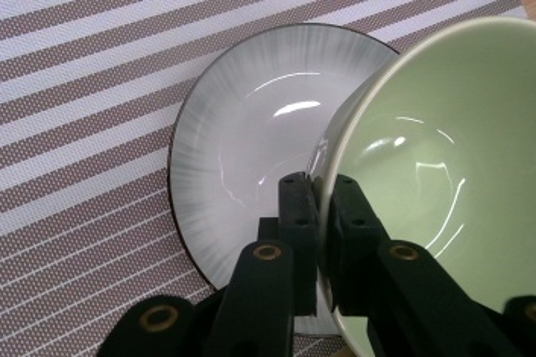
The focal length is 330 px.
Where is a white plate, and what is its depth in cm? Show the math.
Position in the image: (242, 143)
Endpoints: (177, 228), (328, 26)
Span in the image = √((328 - 177)² + (228 - 26)²) = 252 px
Actual span ≈ 14.5 cm
Distance = focal length · actual span / span in the image = 330 · 14.5 / 252 = 19.0 cm
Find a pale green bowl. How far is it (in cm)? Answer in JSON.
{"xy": [476, 152], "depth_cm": 17.2}
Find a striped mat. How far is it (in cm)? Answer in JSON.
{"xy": [58, 137], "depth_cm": 18.8}
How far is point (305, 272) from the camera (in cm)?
7.9
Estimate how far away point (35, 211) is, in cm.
18.2
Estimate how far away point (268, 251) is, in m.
0.07
